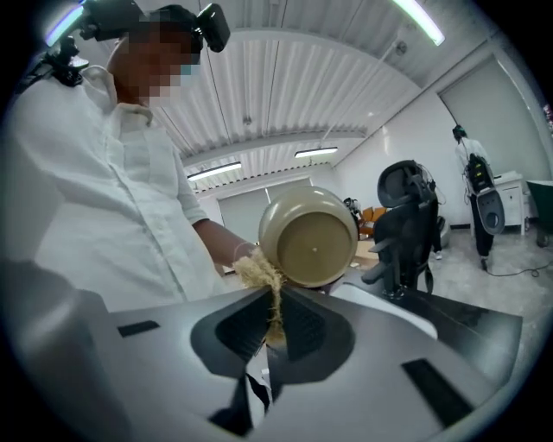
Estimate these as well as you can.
<question>How far is point 359,142 to the bowl at 310,237? [centimetres] Digits only.</question>
<answer>428</answer>
<question>How far from the camera would you say the bowl at 310,237 is? [centimetres] Digits only.</question>
<answer>11</answer>
<question>Which of these is closer to the viewer: point 275,150 or point 289,249?</question>
<answer>point 289,249</answer>
<question>Between point 320,273 and point 209,202, which is further from where the shot was taken?</question>
<answer>point 209,202</answer>
<question>Find the distance between point 193,166 and the camera. [centimetres] Digits only.</question>
<answer>224</answer>
<question>what is distance of point 340,141 to the camera
[centimetres] Digits only.</question>
<answer>293</answer>
<question>How far off is point 359,142 from whoever took this picture? [centimetres] Digits only.</question>
<answer>297</answer>
